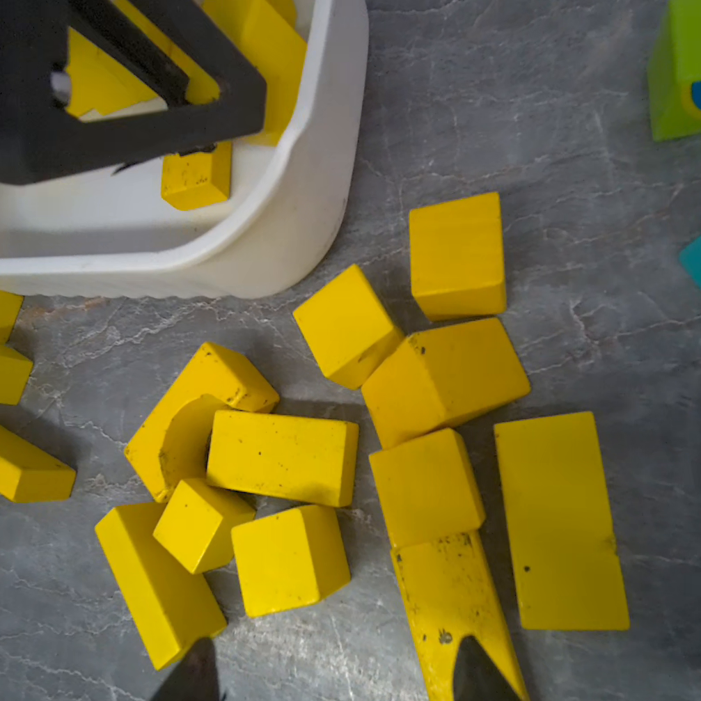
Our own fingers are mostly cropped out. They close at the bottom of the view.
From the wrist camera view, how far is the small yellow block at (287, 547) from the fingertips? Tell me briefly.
About 3 in.
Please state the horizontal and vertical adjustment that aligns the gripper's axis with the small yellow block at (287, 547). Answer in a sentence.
It's 1 in left and 1 in down.
